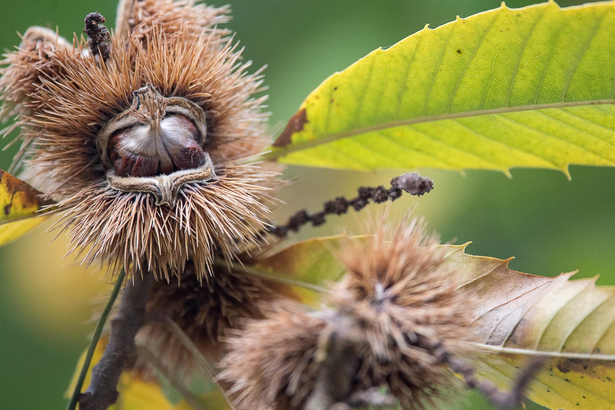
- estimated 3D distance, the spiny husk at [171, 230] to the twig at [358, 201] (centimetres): 5.6
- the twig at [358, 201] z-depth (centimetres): 24.3
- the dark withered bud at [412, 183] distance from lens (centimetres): 21.6
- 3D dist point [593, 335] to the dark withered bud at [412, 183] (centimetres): 5.8
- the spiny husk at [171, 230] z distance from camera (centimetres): 22.0
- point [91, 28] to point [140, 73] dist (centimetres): 1.8
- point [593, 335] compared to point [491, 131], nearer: point [593, 335]
